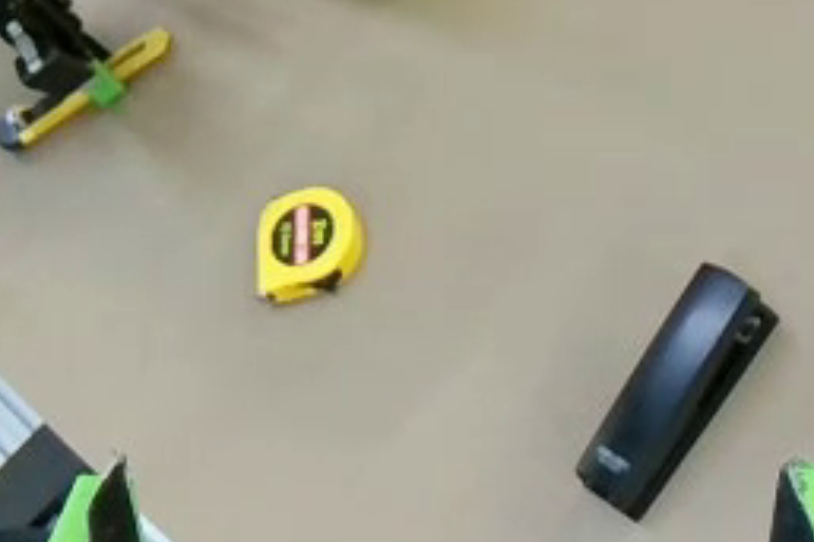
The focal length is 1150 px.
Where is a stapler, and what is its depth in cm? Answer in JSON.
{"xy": [720, 321], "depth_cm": 48.9}
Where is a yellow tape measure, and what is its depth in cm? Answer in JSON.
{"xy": [311, 242], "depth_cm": 62.9}
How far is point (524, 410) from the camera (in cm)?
55.4
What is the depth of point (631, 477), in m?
0.48
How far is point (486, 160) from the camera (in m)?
0.64
